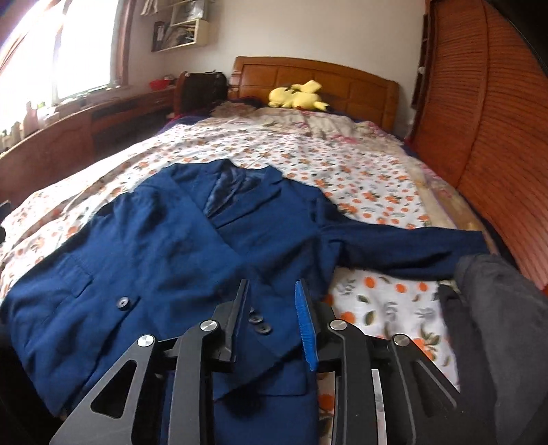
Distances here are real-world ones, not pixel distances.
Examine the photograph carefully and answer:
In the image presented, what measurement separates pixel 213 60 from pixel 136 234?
2.130 meters

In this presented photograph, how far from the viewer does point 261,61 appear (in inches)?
55.58

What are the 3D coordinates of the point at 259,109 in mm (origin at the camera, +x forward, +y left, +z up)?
(1397, 116, 932)

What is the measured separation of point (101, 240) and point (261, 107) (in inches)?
60.33

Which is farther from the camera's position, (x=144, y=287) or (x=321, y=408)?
(x=144, y=287)

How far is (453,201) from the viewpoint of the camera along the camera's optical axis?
1.540 feet

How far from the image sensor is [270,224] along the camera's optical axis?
1.241 ft

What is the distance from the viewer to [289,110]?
1.357m

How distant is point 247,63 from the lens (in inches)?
56.63

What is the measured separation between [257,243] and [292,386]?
0.224 metres

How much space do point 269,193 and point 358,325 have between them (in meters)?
0.324

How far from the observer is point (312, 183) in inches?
20.99

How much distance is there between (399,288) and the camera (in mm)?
287

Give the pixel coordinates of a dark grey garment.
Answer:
[497,325]

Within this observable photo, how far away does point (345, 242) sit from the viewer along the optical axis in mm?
315

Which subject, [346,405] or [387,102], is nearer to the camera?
[346,405]

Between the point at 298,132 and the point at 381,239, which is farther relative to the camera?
the point at 298,132

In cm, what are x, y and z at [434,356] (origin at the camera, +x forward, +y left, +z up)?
(18.3, -21.4, -16.5)
